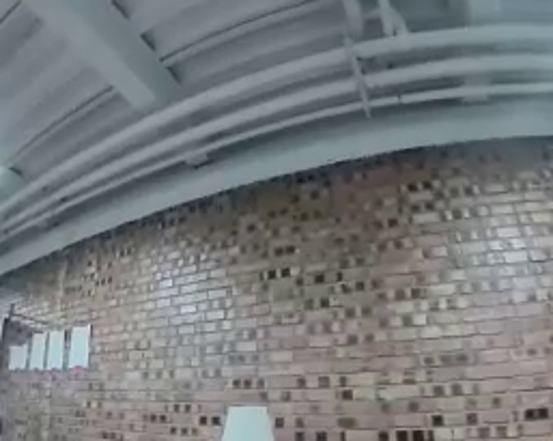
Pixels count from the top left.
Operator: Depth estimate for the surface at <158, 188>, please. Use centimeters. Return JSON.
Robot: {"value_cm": 216.9}
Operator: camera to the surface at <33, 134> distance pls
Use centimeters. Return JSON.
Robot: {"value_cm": 208.1}
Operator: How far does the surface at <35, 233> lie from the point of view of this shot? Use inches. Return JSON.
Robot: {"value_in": 103.1}
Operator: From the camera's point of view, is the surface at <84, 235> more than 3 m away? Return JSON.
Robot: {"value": false}
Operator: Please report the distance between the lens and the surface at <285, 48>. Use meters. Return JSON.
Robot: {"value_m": 1.826}
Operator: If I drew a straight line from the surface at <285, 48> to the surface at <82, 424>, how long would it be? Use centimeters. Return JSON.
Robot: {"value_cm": 247.8}
